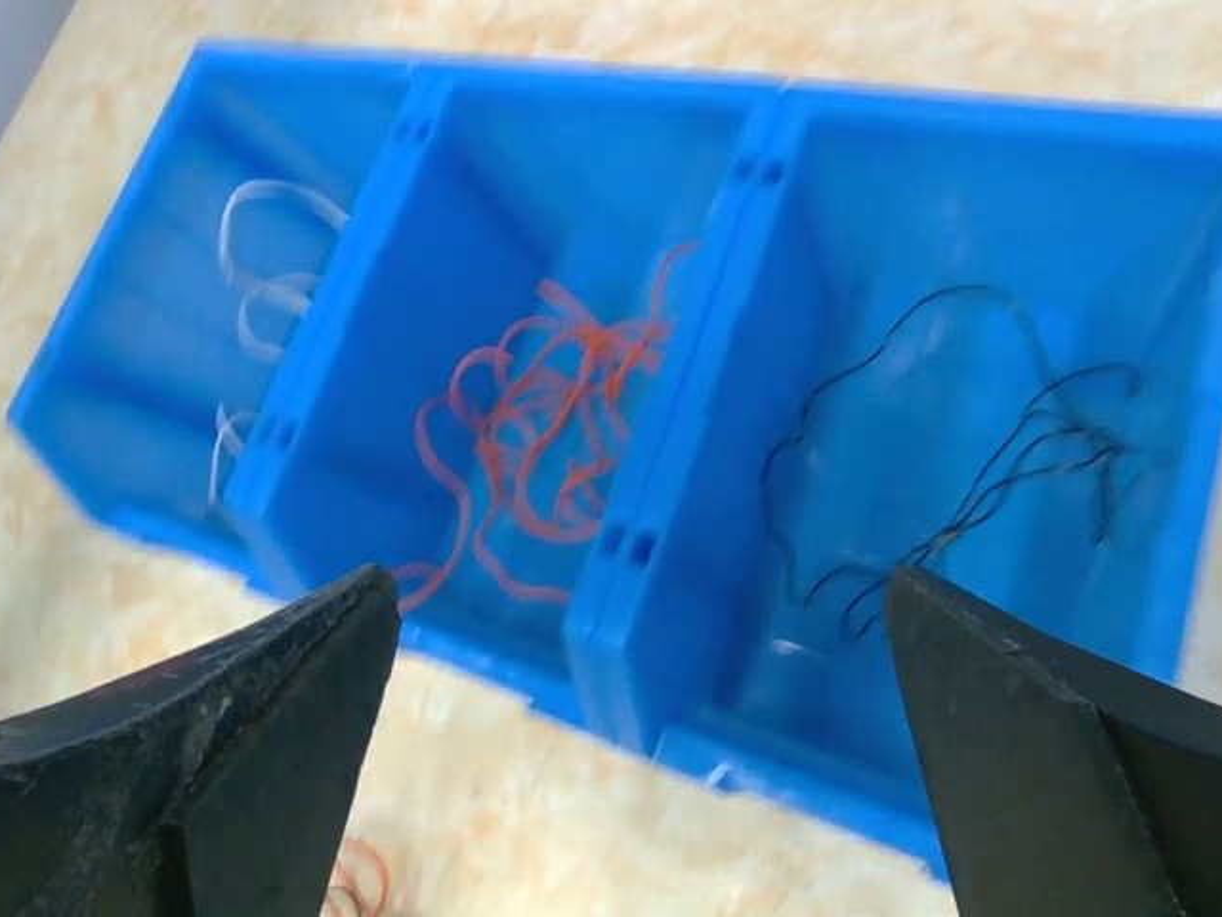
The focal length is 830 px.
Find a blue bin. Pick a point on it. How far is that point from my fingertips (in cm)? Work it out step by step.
Where the fingertips would meet: pixel (644, 578), depth ≈ 14.9 cm
Blue bin: pixel (1039, 234), depth ≈ 29.8 cm
Ahead = object depth − fingertip depth = 29.8 − 14.9 = 14.9 cm
Right of the fingertips ≈ 13.9 cm
Down from the fingertips ≈ -10.4 cm
Distance = √(ahead² + right² + down²) = √(14.9² + 13.9² + (-10.4)²) = 22.9 cm
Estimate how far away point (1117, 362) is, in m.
0.331
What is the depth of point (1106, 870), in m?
0.078
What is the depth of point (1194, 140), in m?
0.240
